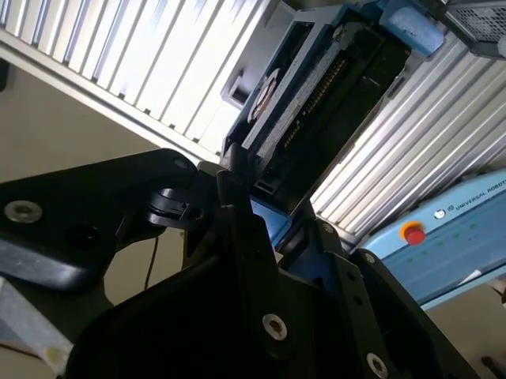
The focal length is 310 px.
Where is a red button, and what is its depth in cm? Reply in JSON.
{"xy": [413, 234], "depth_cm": 48.1}
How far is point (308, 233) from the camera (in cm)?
12.2
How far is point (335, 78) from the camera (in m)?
0.12
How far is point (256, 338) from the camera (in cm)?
6.0
